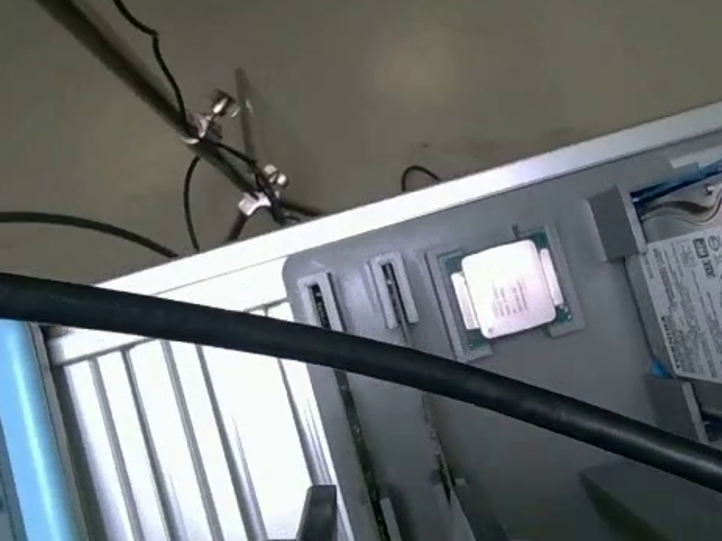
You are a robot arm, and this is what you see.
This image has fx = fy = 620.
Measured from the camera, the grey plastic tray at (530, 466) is 30.6 centimeters away.
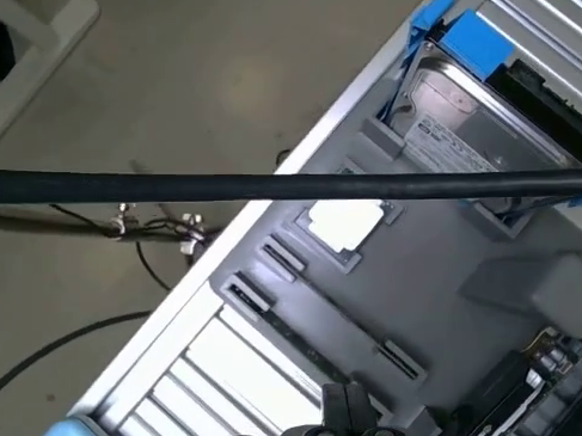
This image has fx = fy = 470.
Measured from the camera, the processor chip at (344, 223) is 33.1 centimeters away.
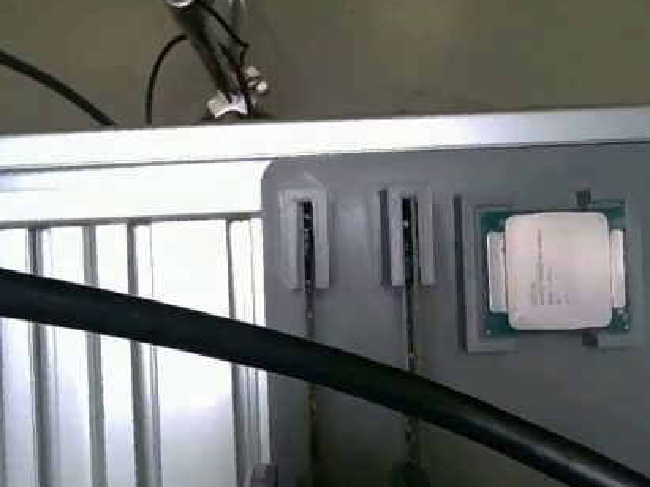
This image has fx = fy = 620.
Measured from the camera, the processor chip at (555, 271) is 22.7 centimeters away.
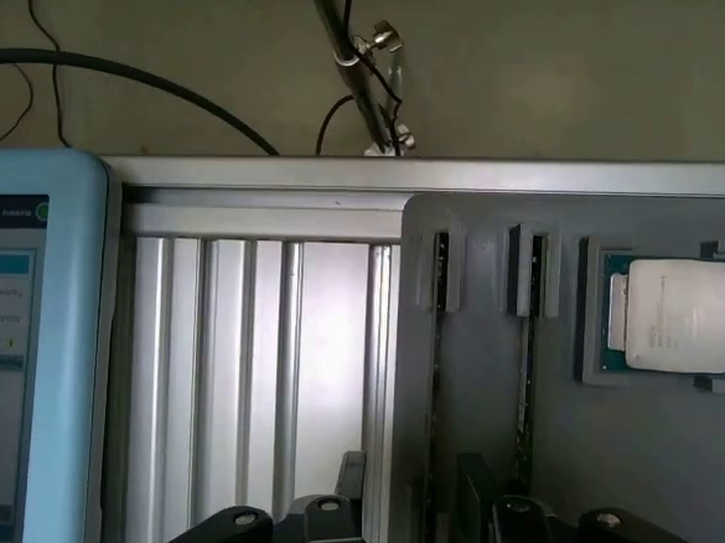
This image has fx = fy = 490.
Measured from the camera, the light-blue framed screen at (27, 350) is 20.2 centimeters away.
